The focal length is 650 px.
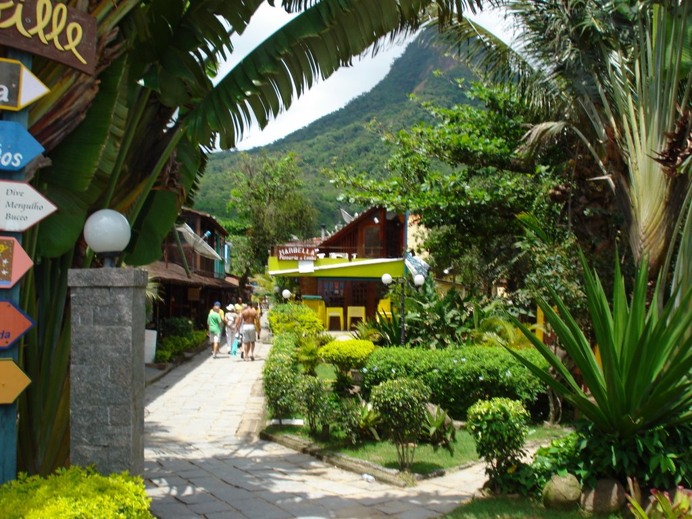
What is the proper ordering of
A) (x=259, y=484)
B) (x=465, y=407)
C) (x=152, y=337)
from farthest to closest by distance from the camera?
(x=152, y=337) > (x=465, y=407) > (x=259, y=484)

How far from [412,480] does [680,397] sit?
2.92 metres

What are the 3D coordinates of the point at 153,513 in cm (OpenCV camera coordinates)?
(-173, 228, 586)

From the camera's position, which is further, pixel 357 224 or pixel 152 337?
pixel 357 224

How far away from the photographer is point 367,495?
21.7 feet

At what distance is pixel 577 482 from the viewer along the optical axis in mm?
5508

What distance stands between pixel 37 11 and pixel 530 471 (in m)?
5.67

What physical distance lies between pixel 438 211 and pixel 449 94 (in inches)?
2437

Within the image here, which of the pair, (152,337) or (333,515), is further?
(152,337)

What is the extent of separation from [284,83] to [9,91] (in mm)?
2342

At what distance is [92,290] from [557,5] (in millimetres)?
8245

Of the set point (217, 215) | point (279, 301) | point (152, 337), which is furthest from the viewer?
point (217, 215)

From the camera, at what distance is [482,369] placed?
1003 cm

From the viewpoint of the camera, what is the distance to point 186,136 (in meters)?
6.48

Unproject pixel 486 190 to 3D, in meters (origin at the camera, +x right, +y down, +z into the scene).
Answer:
(3.17, -1.56, 14.69)

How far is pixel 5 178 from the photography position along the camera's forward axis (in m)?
4.83

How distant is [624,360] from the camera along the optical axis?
5.54m

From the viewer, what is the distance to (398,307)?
14.6 meters

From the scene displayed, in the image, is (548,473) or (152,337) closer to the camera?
(548,473)

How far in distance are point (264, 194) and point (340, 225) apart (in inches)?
509

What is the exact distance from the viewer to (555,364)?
581 centimetres

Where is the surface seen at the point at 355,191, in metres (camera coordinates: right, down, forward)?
(0.22, -1.63, 15.67)

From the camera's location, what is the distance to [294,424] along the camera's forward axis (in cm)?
991
